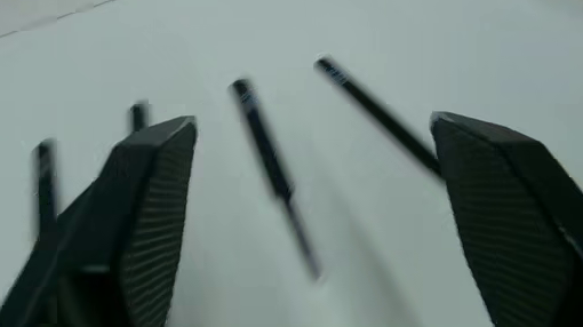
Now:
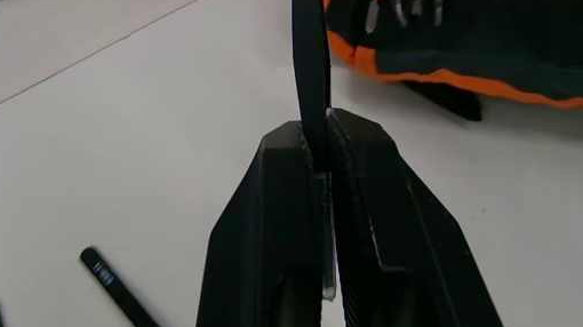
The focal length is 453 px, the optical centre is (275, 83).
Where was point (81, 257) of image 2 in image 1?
[318, 63]
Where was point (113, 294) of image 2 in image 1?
[350, 89]
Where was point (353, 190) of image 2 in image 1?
on the gripper
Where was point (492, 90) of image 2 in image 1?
out of view
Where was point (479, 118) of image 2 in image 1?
out of view
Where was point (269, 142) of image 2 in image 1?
on the gripper
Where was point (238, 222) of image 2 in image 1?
on the gripper
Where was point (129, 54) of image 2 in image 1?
out of view
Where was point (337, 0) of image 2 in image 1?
out of view
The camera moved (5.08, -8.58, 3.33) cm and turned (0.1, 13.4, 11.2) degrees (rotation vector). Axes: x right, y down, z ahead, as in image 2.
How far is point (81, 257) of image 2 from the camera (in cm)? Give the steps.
Match in image 1: (318, 63)
Lens distortion: small
Without the rotation = (318, 63) rotated by (-0.1, -13.4, -11.2) degrees = (208, 66)
Parallax in y = 66 − 257 = -191 px
Pixels from centre = 66 − 83 = -17 px
Depth = (focal length × move down − pixels from centre × move ahead) / parallax = (453 × (-8.58) − (-17) × 3.33) / (-191) = (-3886.74 − (-56.61)) / (-191) = -3830.13 / (-191) = 20.1 cm
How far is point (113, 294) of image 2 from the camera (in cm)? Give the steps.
Match in image 1: (350, 89)
Lens distortion: small
Without the rotation = (350, 89) rotated by (-0.1, -13.4, -11.2) degrees = (244, 85)
Parallax in y = 85 − 294 = -209 px
Pixels from centre = 85 − 83 = 2 px
Depth = (focal length × move down − pixels from centre × move ahead) / parallax = (453 × (-8.58) − 2 × 3.33) / (-209) = (-3886.74 − 6.66) / (-209) = -3893.4 / (-209) = 18.6 cm
